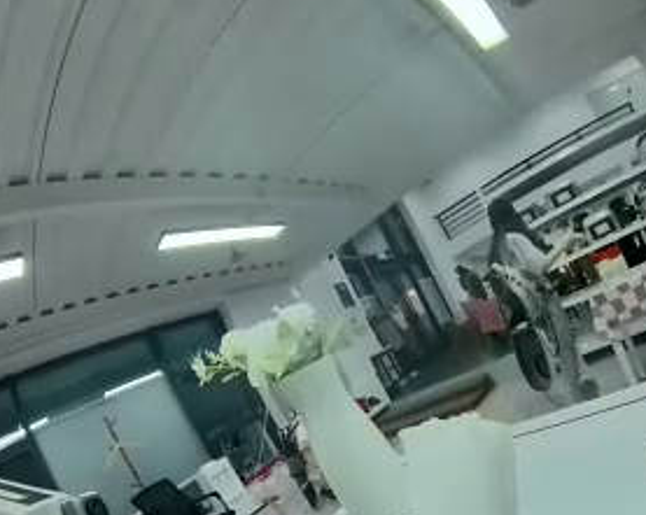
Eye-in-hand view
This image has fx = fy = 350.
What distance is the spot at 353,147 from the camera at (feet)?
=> 11.9 ft
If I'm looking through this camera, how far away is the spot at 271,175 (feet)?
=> 11.7 ft
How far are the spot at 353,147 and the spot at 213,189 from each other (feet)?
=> 4.4 ft
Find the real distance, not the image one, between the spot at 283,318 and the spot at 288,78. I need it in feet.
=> 8.3 ft
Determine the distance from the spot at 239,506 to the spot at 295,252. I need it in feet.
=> 11.1 ft
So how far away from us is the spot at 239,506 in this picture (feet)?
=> 10.6 ft
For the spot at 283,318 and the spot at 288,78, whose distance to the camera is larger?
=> the spot at 288,78
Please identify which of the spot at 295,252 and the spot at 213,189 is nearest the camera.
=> the spot at 213,189
